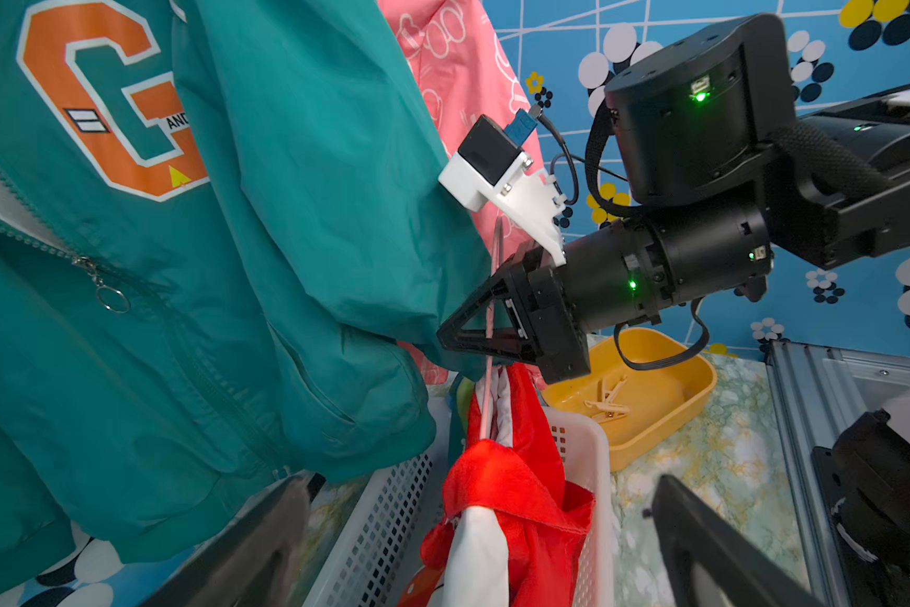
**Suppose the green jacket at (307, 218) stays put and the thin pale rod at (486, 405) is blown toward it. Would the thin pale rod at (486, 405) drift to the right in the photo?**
no

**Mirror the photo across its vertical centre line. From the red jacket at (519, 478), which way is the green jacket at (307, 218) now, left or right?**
right

